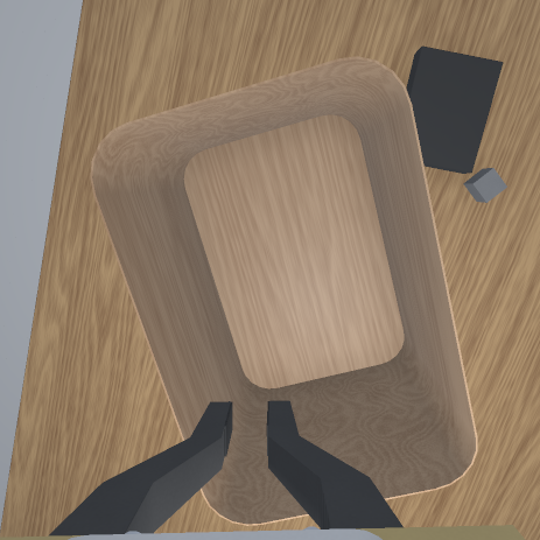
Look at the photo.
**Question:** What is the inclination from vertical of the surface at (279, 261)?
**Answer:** 90°

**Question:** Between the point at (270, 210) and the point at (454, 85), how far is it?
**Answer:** 11 inches

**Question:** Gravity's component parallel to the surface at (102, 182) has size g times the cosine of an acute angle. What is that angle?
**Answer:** 0°

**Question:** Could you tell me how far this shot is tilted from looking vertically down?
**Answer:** 13°

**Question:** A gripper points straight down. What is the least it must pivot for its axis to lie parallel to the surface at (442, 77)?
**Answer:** 90°

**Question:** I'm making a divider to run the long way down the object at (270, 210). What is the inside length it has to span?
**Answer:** 14 inches

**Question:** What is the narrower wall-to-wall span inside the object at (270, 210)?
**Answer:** 10 inches

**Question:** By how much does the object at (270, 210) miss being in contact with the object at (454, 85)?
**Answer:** 1 inch

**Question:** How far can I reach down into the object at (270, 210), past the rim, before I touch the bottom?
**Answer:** 10 inches

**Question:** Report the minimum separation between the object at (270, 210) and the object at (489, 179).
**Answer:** 5 inches

